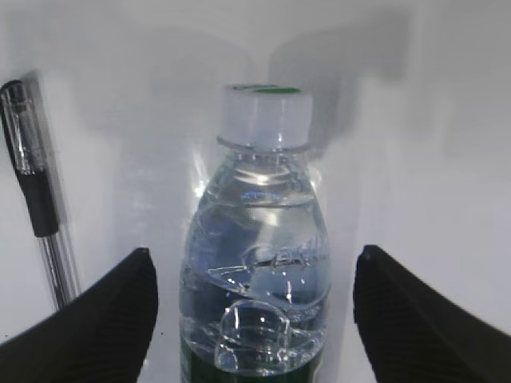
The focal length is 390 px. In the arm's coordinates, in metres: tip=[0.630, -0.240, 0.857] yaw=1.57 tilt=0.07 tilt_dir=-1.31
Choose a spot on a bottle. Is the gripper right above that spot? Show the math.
Bottle: pixel (256, 281)
Where the gripper would land: (258, 195)
Offset right in the picture ≈ 0.001 m
Offset up in the picture ≈ -0.014 m
Picture right, in the arm's axes = (cos(yaw), sin(yaw)) = (cos(1.57), sin(1.57)) = (0.001, 1.000)
Picture up, in the arm's axes = (-sin(yaw), cos(yaw)) = (-1.000, 0.001)
Move = offset right × picture right + offset up × picture up = 0.001 × (0.001, 1.000) + (-0.014) × (-1.000, 0.001) = (0.014, 0.001) m
Target = tip + move = (0.630, -0.240) + (0.014, 0.001) = (0.644, -0.239) m
Length of the move = √(0.014² + 0.001²) = 0.014 m
Lined up (within 0.02 m)? 0.014 < 0.02, so yes
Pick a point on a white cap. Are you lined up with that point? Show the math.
White cap: pixel (265, 116)
Where the gripper would land: (258, 195)
Offset right in the picture ≈ 0.003 m
Offset up in the picture ≈ 0.028 m
Picture right, in the arm's axes = (cos(yaw), sin(yaw)) = (cos(1.57), sin(1.57)) = (0.001, 1.000)
Picture up, in the arm's axes = (-sin(yaw), cos(yaw)) = (-1.000, 0.001)
Move = offset right × picture right + offset up × picture up = 0.003 × (0.001, 1.000) + 0.028 × (-1.000, 0.001) = (-0.028, 0.003) m
Target = tip + move = (0.630, -0.240) + (-0.028, 0.003) = (0.602, -0.237) m
Length of the move = √((-0.028)² + 0.003²) = 0.028 m
Lined up (within 0.02 m)? 0.028 ≥ 0.02, so no
